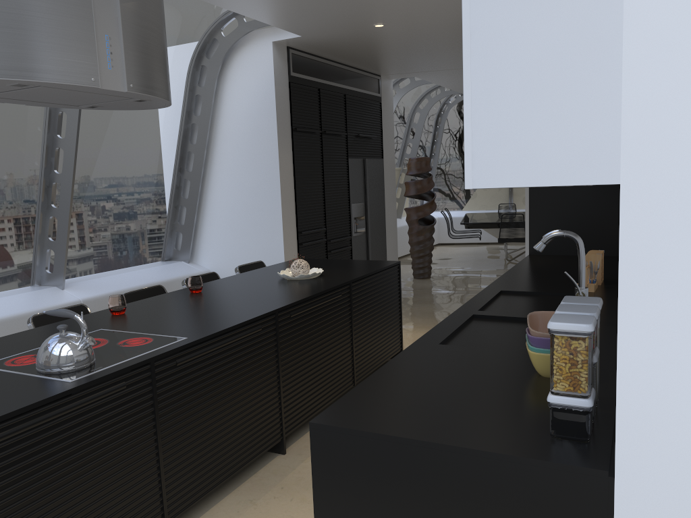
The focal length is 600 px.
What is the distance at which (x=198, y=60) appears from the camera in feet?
20.1

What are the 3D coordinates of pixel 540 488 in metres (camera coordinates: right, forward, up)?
(0.48, 1.47, -0.57)

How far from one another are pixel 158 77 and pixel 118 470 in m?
1.65

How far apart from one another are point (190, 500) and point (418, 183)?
22.0 feet

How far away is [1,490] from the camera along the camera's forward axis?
192 cm

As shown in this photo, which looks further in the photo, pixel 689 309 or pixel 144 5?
pixel 144 5

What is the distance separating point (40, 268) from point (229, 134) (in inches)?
87.3

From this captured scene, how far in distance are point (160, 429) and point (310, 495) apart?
0.88 m

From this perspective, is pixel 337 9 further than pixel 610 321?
Yes

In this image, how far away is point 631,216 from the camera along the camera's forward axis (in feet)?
4.28

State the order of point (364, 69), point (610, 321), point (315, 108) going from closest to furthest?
point (610, 321) < point (315, 108) < point (364, 69)

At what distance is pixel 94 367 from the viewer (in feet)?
7.80

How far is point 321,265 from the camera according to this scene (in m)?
4.95

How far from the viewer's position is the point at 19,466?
197 centimetres

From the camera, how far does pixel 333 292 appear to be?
12.9 feet

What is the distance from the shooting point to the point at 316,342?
375 centimetres

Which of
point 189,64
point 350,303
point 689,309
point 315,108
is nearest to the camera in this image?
point 689,309

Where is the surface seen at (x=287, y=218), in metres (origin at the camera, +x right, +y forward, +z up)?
(-0.59, 6.09, 0.42)

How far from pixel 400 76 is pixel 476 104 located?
7.05 m

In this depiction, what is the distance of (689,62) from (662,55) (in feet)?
0.18

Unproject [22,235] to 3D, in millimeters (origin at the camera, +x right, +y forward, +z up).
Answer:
(-2716, 5034, 196)

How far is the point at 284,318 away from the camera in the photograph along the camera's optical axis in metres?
3.42

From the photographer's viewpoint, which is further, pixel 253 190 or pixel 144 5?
pixel 253 190
